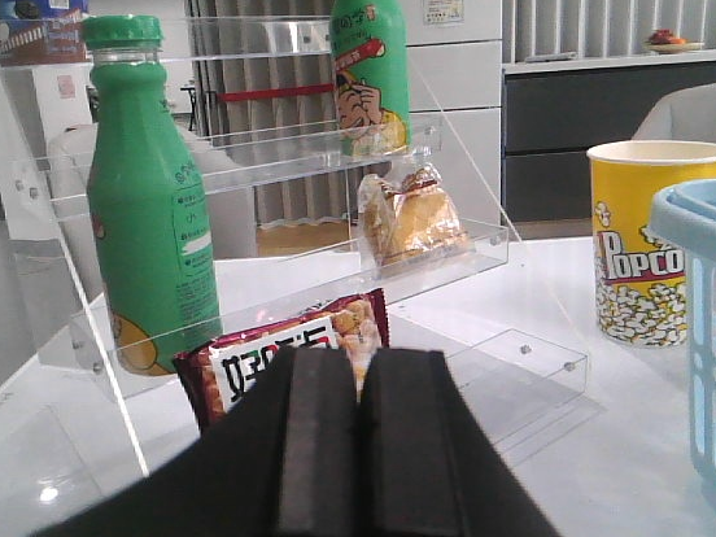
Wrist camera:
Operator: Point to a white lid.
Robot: The camera can't see the white lid from here.
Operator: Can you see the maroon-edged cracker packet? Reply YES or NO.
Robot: YES
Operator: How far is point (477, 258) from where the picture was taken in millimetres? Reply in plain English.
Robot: It's about 535 mm away.
